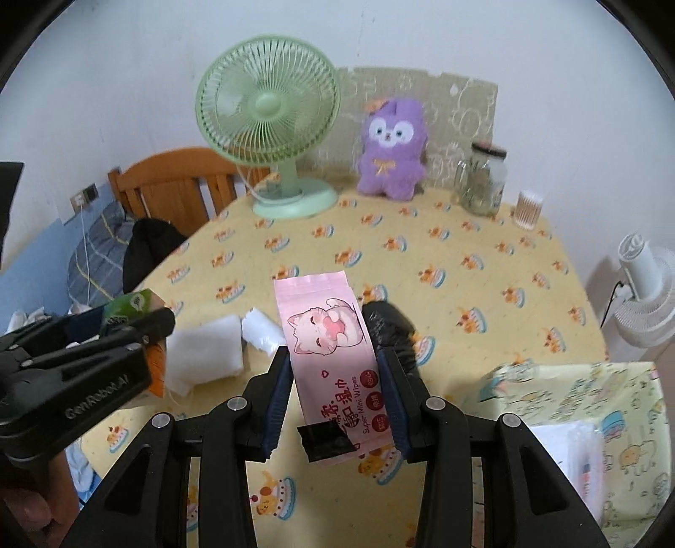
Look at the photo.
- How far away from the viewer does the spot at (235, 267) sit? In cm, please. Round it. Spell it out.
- thirty-five centimetres
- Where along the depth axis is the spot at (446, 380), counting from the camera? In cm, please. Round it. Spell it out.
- twenty-one centimetres
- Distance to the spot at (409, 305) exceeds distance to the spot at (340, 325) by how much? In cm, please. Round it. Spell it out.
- seventeen centimetres
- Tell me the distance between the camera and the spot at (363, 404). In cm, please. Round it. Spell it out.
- ten centimetres
